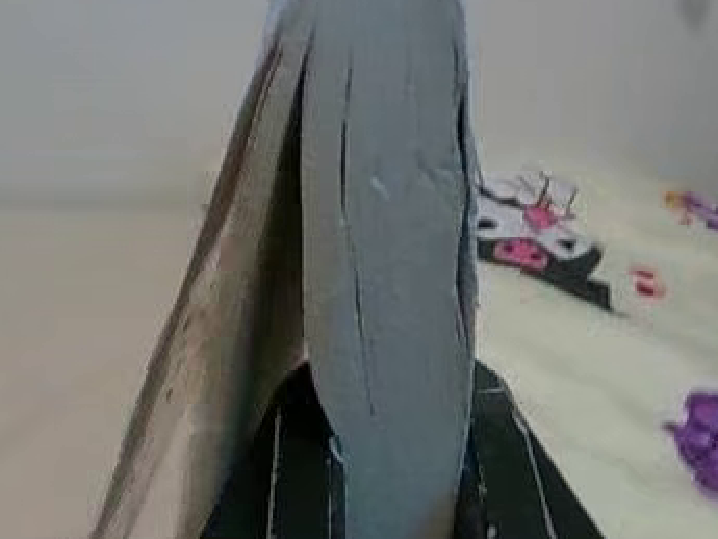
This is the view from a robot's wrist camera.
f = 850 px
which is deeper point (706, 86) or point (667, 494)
point (706, 86)
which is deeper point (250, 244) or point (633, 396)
point (633, 396)
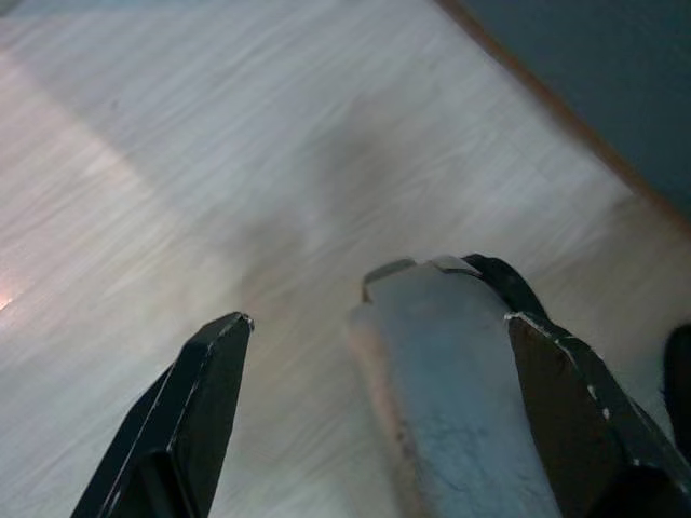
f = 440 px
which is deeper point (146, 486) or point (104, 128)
point (104, 128)
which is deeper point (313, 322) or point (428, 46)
point (428, 46)
